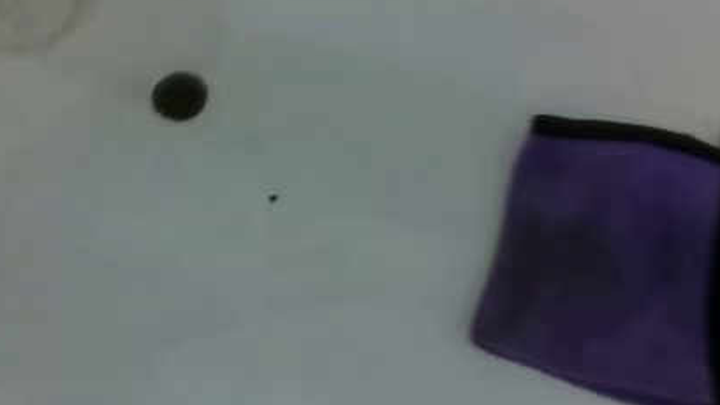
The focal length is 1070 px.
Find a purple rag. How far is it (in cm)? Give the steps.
Location: (632, 280)
Edge pixels: (602, 391), (672, 133)
Size in pixels = √((672 − 602)² + (391 − 133)²) = 267 px
Actual size ≈ 12.4 cm
Depth = focal length × actual size ÷ size in pixels = 1070 × 12.4 ÷ 267 = 49.7 cm
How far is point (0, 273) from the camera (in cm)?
51.5
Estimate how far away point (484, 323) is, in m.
0.475
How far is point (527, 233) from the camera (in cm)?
48.8
